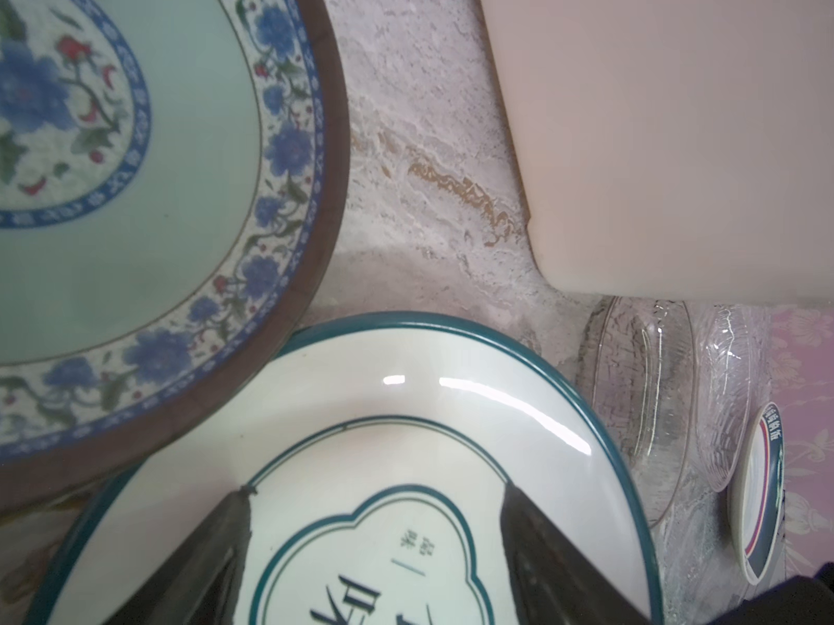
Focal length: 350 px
Does the TCP fall short of the plate at pixel (377, 437) after 0.04 m along its heading? (yes/no) no
